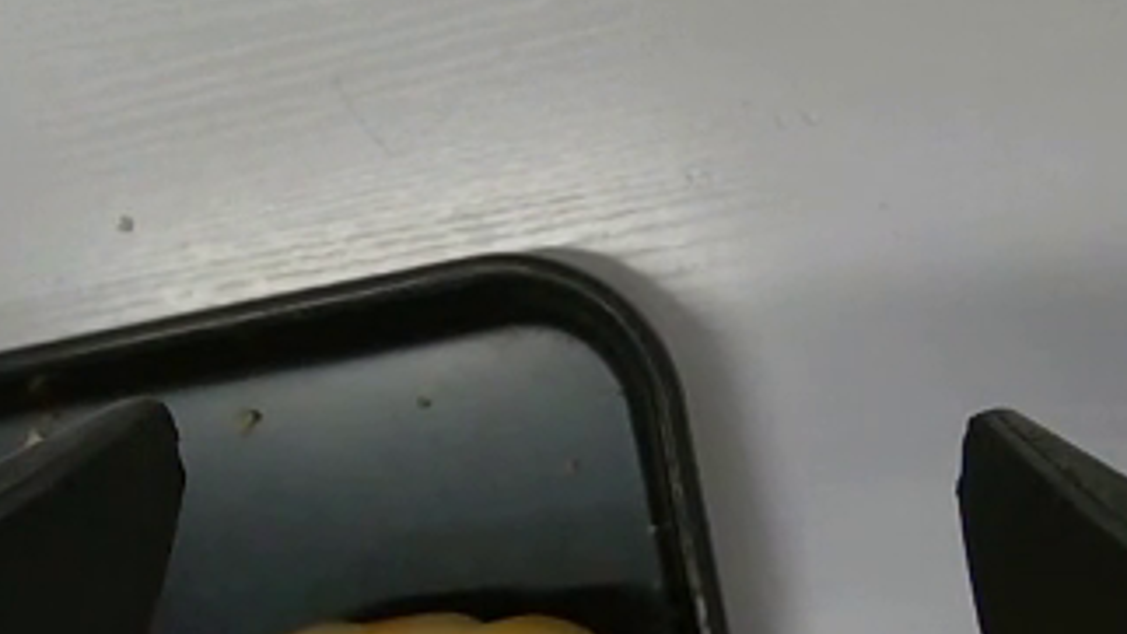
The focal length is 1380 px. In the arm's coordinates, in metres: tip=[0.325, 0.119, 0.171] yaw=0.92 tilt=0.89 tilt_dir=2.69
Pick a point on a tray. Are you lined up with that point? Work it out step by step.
Tray: pixel (456, 432)
Going straight down, the gripper lands at: (764, 346)
Gap right in the picture ~ -0.070 m
Gap up in the picture ~ -0.021 m
Picture right, in the arm's axes = (cos(yaw), sin(yaw)) = (cos(0.92), sin(0.92)) = (0.606, 0.796)
Picture up, in the arm's axes = (-sin(yaw), cos(yaw)) = (-0.796, 0.606)
Move = gap right * picture right + gap up * picture up = -0.070 * (0.606, 0.796) + (-0.021) * (-0.796, 0.606) = (-0.026, -0.068) m
Goal = tip + move = (0.325, 0.119) + (-0.026, -0.068) = (0.299, 0.051) m
Length of the move = sqrt((-0.026)**2 + (-0.068)**2) = 0.073 m
Lined up (within 0.02 m)? 0.073 >= 0.02, so no
